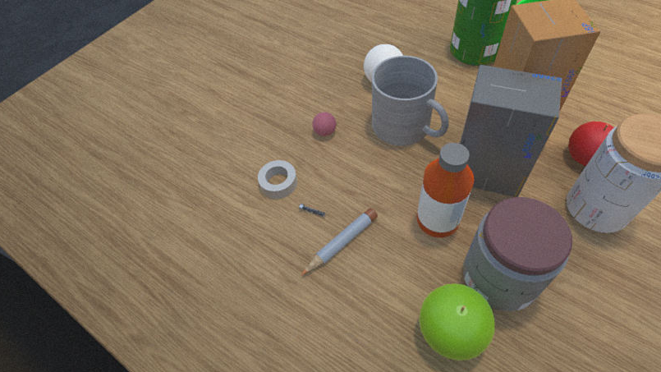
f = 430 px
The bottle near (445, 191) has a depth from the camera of 0.468 m.
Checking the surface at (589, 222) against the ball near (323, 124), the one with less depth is the surface at (589, 222).
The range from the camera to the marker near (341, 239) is 0.542 m.
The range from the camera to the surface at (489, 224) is 0.428 m.
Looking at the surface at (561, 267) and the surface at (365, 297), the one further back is the surface at (365, 297).
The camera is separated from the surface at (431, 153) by 0.627 m.
